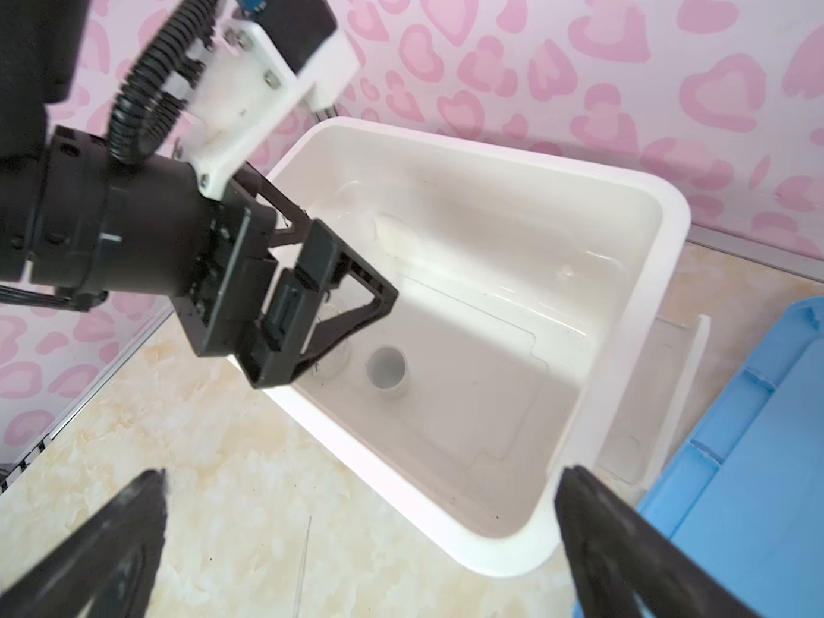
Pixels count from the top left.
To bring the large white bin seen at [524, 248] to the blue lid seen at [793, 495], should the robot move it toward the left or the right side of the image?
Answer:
right
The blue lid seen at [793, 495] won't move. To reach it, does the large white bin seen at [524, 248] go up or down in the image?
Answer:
down
